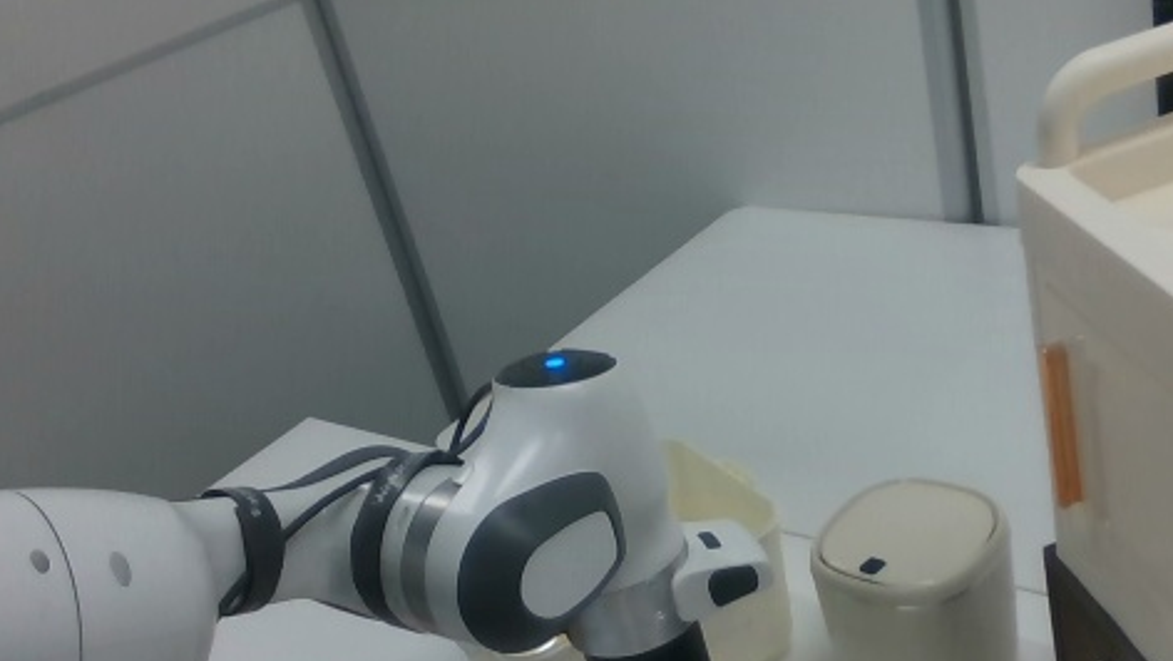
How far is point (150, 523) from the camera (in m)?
0.638
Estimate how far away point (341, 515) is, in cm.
83.5
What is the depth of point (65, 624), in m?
0.592
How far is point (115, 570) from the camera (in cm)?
61.0
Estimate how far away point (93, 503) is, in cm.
63.0
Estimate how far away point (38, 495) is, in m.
0.624
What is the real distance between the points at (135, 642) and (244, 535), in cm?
18.0
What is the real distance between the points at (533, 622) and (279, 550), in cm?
14.4
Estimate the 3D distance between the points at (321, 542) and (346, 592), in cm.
3.2
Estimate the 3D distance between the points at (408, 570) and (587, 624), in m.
0.131
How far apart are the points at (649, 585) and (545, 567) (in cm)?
10.1
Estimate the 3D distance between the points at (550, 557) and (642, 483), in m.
0.087
